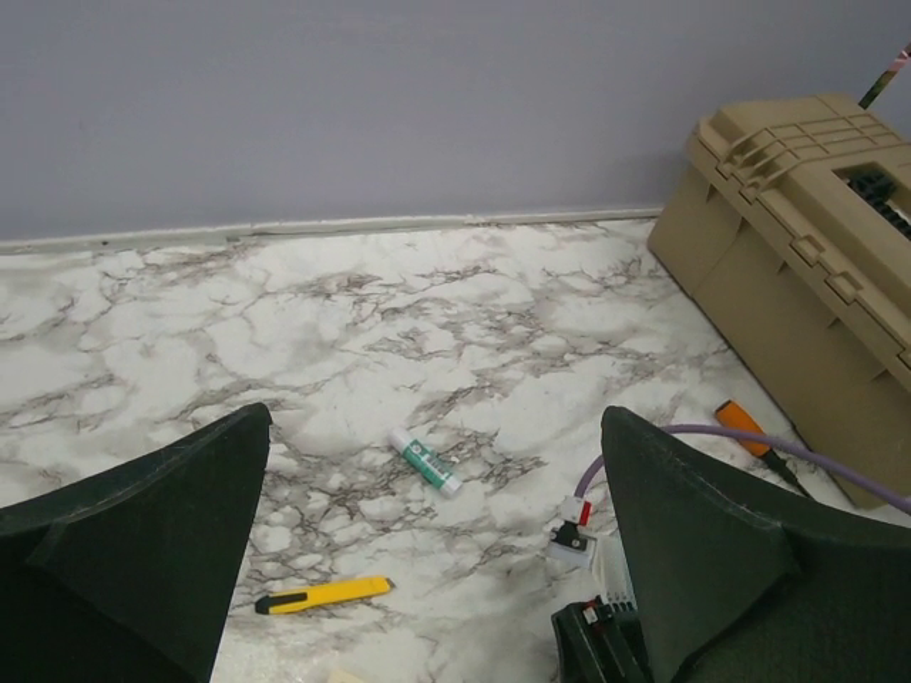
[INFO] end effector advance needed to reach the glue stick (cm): 16.9
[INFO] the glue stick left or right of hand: left
